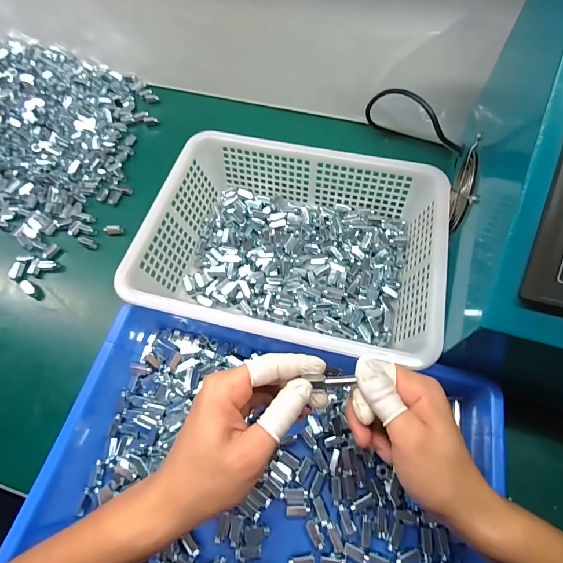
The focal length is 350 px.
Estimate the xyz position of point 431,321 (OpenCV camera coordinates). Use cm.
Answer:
(13.9, 3.5, 32.3)

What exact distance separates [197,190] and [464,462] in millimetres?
388

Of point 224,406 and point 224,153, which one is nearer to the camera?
point 224,406

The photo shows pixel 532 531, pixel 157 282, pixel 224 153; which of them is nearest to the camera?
pixel 532 531

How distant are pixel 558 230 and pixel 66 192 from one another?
57.1 cm

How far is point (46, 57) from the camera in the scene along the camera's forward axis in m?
0.582

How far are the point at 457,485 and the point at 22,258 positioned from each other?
52.4 cm

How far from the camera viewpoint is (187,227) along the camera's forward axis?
441mm

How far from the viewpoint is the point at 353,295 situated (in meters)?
0.417

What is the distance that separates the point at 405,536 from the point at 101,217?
50.4 centimetres

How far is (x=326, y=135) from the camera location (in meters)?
0.555

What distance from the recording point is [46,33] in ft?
1.977

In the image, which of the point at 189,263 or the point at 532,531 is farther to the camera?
the point at 189,263

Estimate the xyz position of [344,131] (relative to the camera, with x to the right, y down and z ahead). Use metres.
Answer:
(0.102, -0.243, 0.539)

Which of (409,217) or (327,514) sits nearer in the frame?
(327,514)

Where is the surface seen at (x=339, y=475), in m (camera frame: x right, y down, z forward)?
(0.056, 0.176, 0.346)

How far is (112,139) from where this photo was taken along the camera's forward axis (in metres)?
0.547

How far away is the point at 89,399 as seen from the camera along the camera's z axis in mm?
342

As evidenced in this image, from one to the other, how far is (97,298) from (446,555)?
445 mm

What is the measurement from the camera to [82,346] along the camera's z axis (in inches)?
17.34

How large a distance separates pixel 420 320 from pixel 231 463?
0.704 ft

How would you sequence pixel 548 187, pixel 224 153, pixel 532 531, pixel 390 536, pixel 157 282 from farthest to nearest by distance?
pixel 224 153
pixel 157 282
pixel 390 536
pixel 532 531
pixel 548 187

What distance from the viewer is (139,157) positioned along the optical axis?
0.537m
